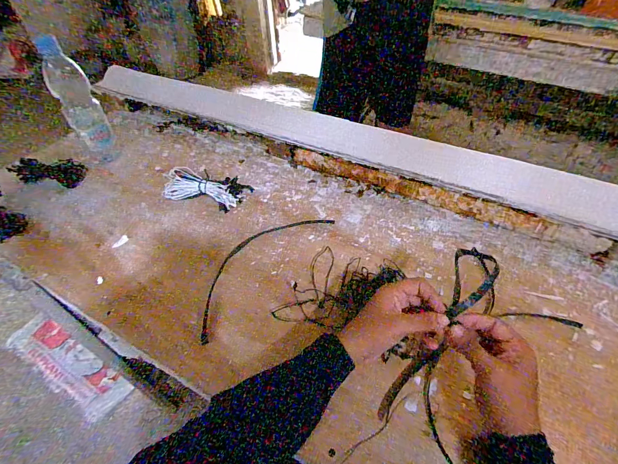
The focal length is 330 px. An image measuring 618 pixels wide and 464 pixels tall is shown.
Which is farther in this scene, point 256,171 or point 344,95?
point 344,95

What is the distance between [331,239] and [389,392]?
0.25m

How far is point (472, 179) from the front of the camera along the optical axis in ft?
1.81

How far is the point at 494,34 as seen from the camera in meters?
1.17

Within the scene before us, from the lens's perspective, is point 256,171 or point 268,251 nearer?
point 268,251

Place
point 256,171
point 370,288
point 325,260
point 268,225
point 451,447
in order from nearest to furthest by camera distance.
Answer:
1. point 451,447
2. point 370,288
3. point 325,260
4. point 268,225
5. point 256,171

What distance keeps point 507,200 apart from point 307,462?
0.48m

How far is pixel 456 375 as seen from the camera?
400mm

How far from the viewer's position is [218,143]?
771 millimetres

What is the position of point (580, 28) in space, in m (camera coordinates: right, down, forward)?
(0.954, -0.715, 1.159)

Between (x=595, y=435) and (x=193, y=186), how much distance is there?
0.66 metres

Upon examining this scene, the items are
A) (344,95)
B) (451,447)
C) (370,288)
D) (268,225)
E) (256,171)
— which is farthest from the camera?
(344,95)

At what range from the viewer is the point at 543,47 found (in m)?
1.13

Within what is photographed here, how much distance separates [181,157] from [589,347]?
2.570ft

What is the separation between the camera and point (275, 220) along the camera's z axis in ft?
1.98

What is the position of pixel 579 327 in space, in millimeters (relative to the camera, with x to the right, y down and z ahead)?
(369, 130, 452)

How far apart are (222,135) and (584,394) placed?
0.78 meters

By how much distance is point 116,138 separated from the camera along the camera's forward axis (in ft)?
2.49

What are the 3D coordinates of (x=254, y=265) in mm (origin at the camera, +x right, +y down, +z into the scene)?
(-88, 54, 532)

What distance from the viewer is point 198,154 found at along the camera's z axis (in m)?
0.74

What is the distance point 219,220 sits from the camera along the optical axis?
60.9cm

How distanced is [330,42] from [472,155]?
2.519 feet

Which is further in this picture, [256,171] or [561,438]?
[256,171]
